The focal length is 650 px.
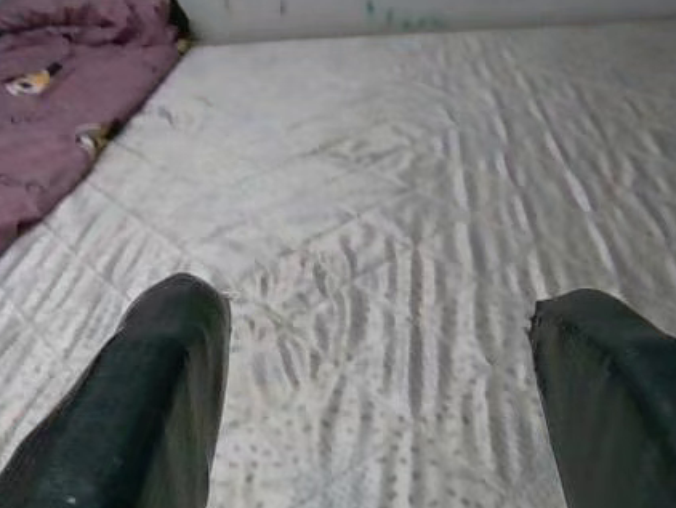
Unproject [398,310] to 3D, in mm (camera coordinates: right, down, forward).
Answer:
(61, 58, 668)

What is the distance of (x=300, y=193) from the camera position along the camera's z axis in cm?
87.8

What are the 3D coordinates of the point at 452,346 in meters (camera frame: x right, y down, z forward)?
(0.108, 0.089, 0.618)

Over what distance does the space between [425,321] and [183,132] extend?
1.975 ft

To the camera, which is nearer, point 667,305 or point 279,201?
point 667,305

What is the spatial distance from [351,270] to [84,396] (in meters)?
0.668

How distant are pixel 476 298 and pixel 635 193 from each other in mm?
290

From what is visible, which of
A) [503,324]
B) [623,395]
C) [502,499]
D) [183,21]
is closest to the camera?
[623,395]

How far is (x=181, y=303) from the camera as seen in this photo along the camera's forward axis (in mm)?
85

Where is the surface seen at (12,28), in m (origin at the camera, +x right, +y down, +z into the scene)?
(-0.685, -0.473, 1.388)

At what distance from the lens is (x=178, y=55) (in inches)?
53.32

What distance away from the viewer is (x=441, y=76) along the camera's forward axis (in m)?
1.170

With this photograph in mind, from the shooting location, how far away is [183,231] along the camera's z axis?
0.828 metres

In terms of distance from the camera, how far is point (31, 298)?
746 mm

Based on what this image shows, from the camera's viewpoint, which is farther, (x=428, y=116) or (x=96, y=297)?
(x=428, y=116)

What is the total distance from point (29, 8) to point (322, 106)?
28.23 inches

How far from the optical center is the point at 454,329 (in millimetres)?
638

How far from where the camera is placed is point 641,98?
1.029m

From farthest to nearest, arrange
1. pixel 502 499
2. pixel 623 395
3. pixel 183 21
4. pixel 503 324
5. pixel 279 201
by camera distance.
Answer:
pixel 183 21 → pixel 279 201 → pixel 503 324 → pixel 502 499 → pixel 623 395

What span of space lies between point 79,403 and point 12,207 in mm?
914

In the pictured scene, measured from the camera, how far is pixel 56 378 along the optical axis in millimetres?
635

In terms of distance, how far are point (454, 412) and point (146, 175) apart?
61.3 centimetres

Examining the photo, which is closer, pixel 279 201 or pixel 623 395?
pixel 623 395
